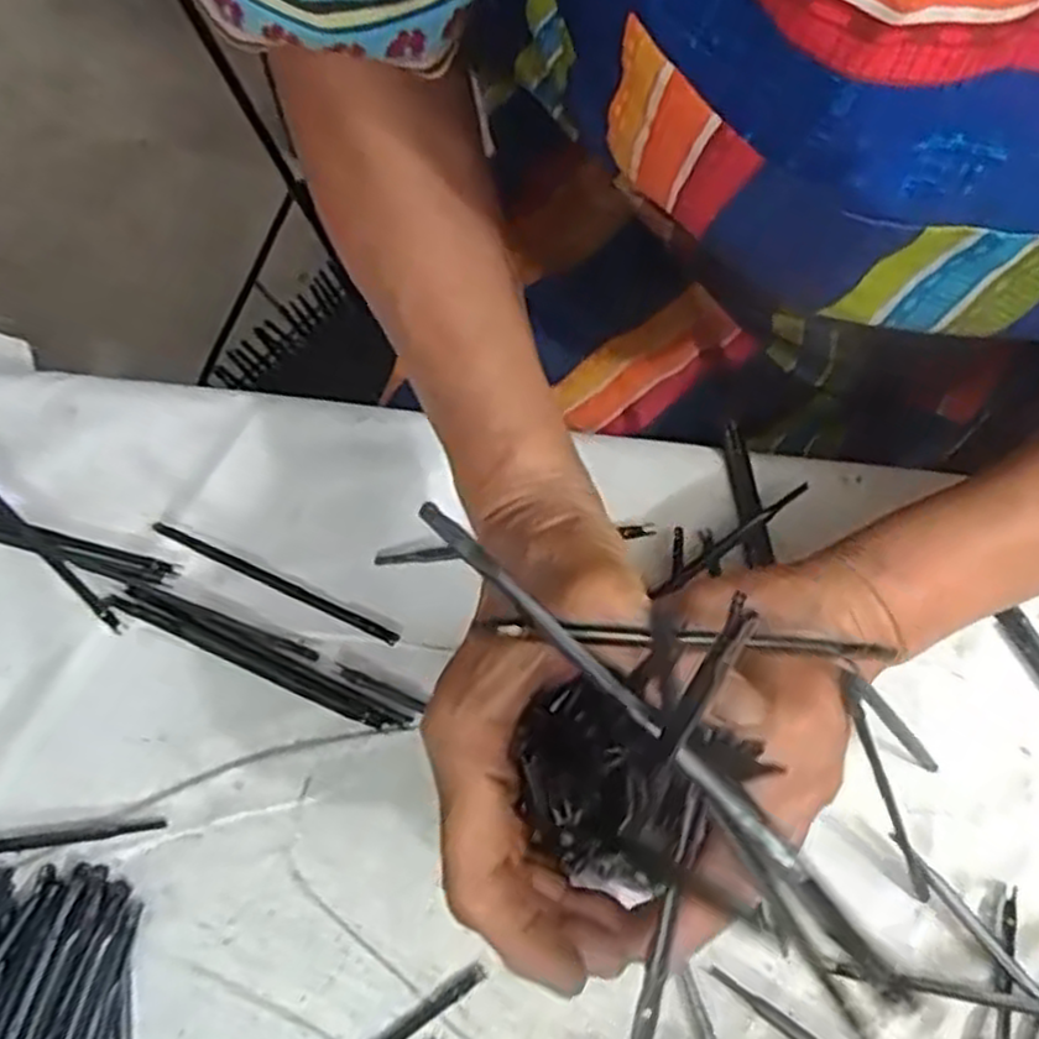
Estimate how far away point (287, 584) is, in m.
0.43
